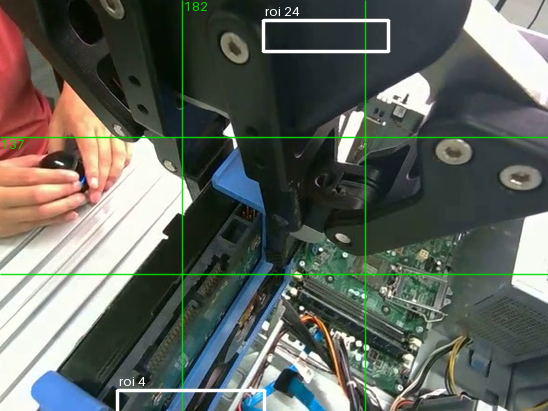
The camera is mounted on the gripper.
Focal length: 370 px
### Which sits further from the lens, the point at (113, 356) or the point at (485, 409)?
the point at (485, 409)

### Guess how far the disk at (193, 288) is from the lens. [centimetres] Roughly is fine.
about 12 centimeters

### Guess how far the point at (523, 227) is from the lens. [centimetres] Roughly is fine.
about 35 centimeters

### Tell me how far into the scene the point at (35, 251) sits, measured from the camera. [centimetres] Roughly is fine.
about 45 centimeters

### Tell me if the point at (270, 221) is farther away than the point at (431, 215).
yes

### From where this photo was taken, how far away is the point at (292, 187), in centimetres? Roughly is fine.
about 10 centimeters

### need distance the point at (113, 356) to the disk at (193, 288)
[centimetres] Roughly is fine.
about 3 centimeters

